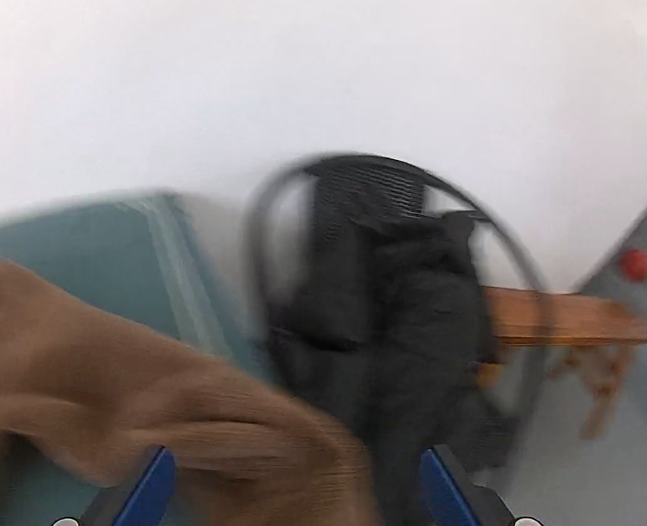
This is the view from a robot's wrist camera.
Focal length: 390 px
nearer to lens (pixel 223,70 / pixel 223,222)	pixel 223,70
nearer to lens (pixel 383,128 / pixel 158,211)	pixel 158,211
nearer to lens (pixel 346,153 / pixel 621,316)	pixel 346,153
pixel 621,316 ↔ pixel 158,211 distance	136.2cm
